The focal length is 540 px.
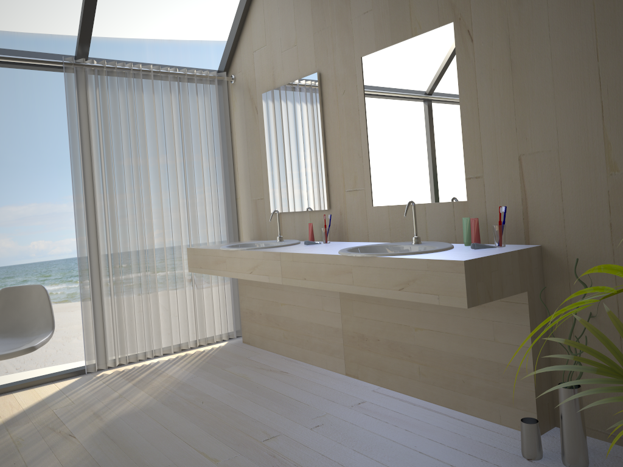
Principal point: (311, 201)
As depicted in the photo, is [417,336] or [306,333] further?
[306,333]

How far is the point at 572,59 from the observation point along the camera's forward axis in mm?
2142

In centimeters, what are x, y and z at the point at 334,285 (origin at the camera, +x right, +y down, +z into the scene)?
(11, 40, 257)

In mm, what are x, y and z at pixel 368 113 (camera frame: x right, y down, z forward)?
(326, -504, 3088)

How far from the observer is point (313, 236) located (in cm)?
333

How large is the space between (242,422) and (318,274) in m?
0.79

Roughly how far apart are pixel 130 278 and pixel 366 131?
1.91 m

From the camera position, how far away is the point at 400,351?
2804mm

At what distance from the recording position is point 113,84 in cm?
371

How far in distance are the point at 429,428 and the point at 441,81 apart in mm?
1627

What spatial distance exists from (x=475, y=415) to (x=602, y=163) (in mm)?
1236

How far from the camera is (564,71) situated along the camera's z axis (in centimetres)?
217

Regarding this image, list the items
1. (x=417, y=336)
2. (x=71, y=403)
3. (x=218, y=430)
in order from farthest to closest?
(x=71, y=403) → (x=417, y=336) → (x=218, y=430)

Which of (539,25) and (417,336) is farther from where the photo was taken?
(417,336)

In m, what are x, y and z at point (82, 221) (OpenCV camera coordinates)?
(-1.50, 0.13, 3.53)

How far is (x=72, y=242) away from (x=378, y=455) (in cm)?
1230

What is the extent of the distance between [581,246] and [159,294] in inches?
110

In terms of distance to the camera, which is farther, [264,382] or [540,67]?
[264,382]

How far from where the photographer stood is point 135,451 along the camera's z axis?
236cm

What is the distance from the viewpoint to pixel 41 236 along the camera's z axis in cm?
1262

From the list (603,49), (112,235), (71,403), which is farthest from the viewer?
(112,235)

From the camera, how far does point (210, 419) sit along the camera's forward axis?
2651 mm

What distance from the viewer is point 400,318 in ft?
9.15
